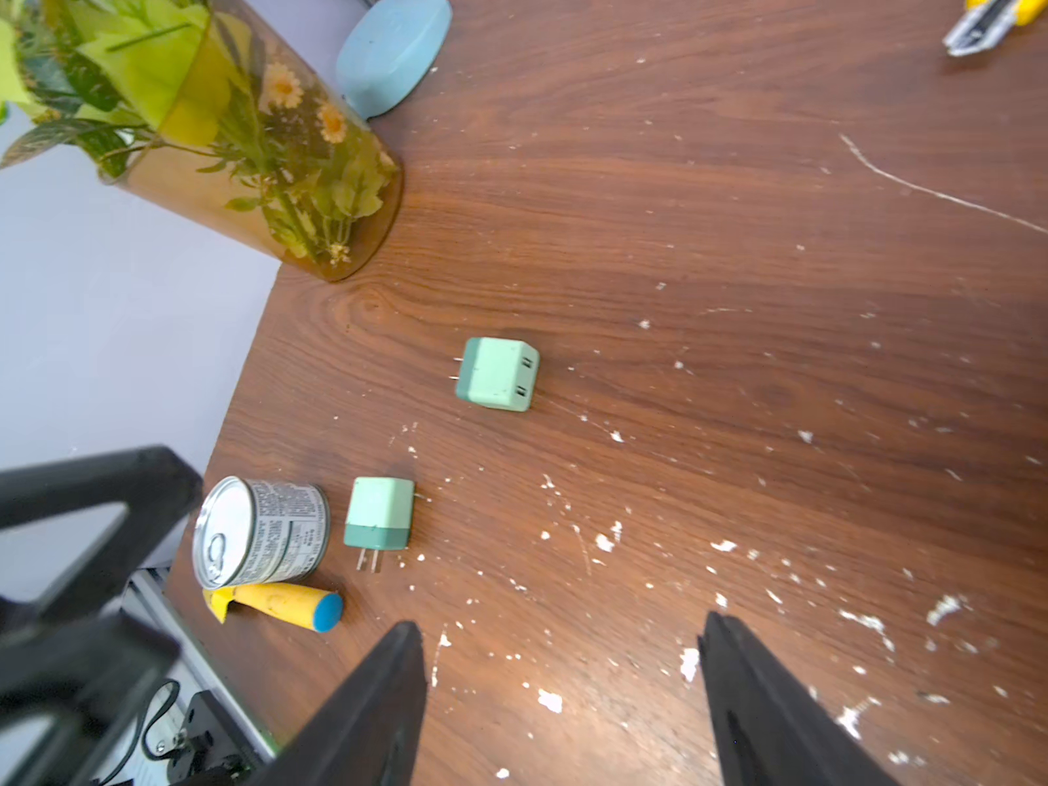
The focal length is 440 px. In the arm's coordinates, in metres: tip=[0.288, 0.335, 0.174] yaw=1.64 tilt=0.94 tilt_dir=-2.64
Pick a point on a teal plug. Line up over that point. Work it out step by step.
Teal plug: at (500, 361)
Spot straight below the gripper: (706, 609)
Gap right in the image ≈ -0.112 m
Gap up in the image ≈ 0.140 m
Image right, in the arm's axes = (cos(yaw), sin(yaw)) = (cos(1.64), sin(1.64)) = (-0.069, 0.998)
Image up, in the arm's axes = (-sin(yaw), cos(yaw)) = (-0.998, -0.069)
Move = gap right · image right + gap up · image up = -0.112 · (-0.069, 0.998) + 0.140 · (-0.998, -0.069) = (-0.132, -0.121) m
New position = tip + move = (0.288, 0.335) + (-0.132, -0.121) = (0.156, 0.214) m
Distance to move = √((-0.132)² + (-0.121)²) = 0.179 m
Lined up before the move (within 0.02 m)? 0.179 ≥ 0.02, so no
